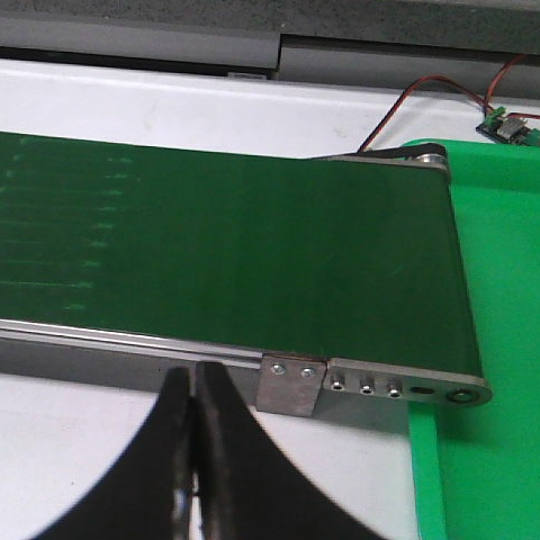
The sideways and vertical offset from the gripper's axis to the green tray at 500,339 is 19cm to the right and 10cm down.
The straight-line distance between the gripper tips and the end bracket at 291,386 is 20cm.
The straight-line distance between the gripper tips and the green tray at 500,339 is 31cm.
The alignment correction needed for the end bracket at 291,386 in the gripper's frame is 5cm to the right and 10cm down.
